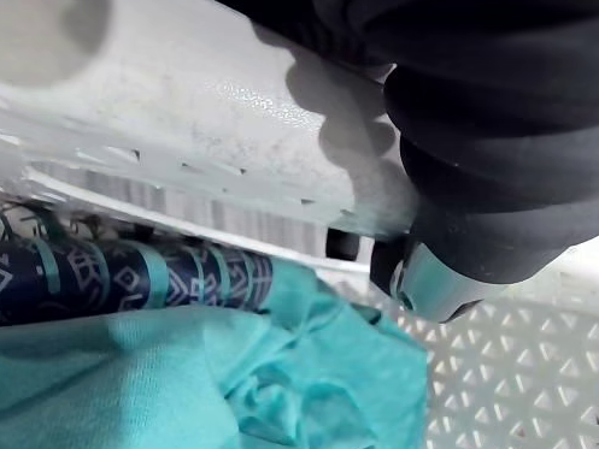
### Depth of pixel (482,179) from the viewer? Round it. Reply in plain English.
The estimated depth of pixel (482,179) from the camera is 2 inches.

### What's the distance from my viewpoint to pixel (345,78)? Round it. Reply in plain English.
From the lens, pixel (345,78) is about 3 inches away.

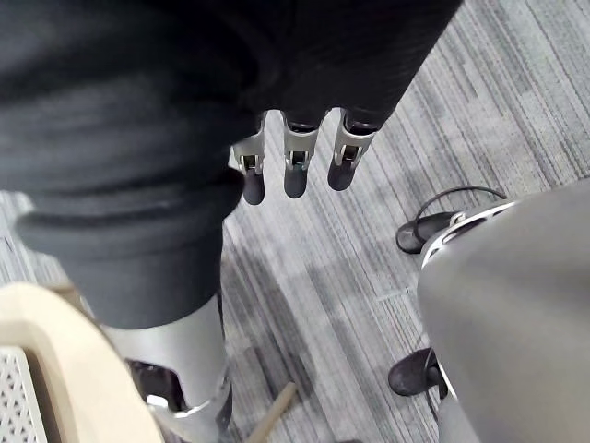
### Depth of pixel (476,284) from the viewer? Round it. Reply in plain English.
The estimated depth of pixel (476,284) from the camera is 5 inches.

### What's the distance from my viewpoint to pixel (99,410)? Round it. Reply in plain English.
From the lens, pixel (99,410) is about 10 inches away.

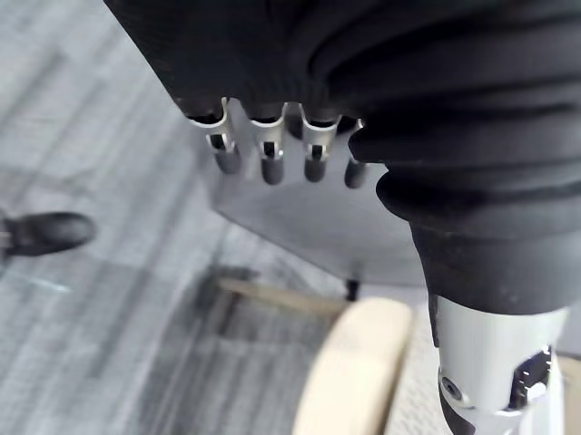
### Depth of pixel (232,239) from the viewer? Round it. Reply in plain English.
The estimated depth of pixel (232,239) from the camera is 28 inches.

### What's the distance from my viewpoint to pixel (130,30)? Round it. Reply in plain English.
From the lens, pixel (130,30) is about 3 inches away.

